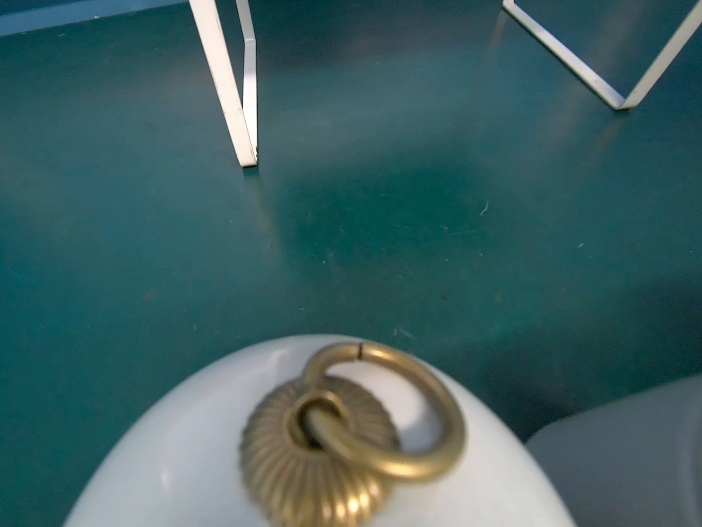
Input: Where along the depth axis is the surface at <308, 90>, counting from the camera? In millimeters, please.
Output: 251 mm or so.
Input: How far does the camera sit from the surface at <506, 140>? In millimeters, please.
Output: I'd estimate 218 mm.
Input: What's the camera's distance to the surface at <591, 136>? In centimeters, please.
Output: 22.0 cm, roughly.
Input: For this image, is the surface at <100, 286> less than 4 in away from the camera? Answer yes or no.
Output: No.
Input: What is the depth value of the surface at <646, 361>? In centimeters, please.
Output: Maybe 14.0 cm.
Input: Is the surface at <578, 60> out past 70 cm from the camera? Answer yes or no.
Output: No.
